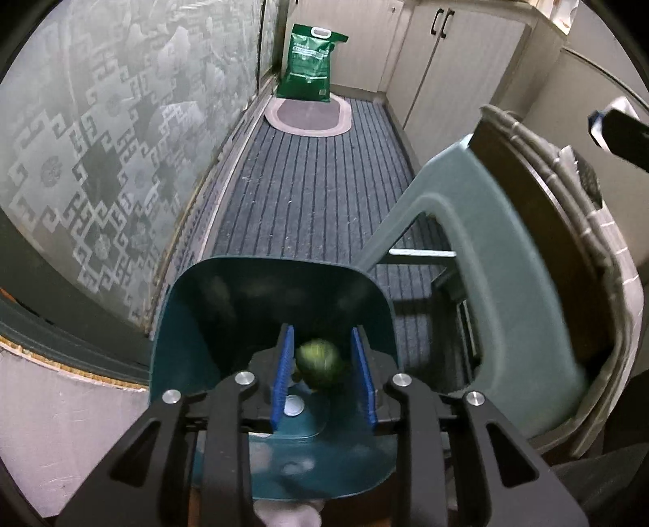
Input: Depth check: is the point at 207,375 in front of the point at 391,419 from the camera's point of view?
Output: no
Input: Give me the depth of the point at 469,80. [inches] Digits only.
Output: 16.9
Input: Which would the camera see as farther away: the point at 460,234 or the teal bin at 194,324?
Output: teal bin at 194,324
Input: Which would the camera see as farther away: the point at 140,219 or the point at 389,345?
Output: point at 140,219
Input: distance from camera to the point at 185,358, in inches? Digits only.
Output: 9.5
